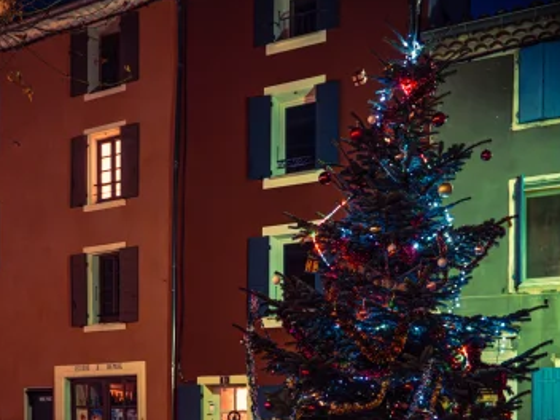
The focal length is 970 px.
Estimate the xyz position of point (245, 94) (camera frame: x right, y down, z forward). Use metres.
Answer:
(-0.59, -1.98, 16.55)

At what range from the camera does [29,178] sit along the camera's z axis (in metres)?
19.3

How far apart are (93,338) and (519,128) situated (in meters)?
9.04

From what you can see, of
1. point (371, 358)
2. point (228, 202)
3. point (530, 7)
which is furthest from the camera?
point (228, 202)

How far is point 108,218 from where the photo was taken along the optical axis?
1793 cm

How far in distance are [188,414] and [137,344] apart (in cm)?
170

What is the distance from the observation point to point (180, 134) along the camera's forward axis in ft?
56.2

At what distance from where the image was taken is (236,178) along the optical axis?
54.2ft

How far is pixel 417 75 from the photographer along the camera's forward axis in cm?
742

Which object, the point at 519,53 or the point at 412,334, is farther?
the point at 519,53

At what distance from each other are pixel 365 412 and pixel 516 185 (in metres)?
6.65

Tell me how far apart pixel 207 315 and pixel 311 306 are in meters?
9.63

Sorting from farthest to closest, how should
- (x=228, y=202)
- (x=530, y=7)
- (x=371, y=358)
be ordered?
1. (x=228, y=202)
2. (x=530, y=7)
3. (x=371, y=358)

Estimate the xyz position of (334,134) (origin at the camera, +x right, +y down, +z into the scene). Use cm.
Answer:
(87, -121, 1546)

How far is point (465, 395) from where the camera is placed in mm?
6801

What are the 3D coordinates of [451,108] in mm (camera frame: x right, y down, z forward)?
(2353, -1392, 13430)

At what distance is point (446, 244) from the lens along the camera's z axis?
7.10 metres

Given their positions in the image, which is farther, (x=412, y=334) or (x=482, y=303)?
(x=482, y=303)

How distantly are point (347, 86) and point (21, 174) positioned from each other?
761 centimetres

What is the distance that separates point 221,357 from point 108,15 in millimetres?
6920

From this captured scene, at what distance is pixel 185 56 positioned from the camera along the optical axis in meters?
17.2

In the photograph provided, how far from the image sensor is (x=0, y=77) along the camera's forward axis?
2018cm
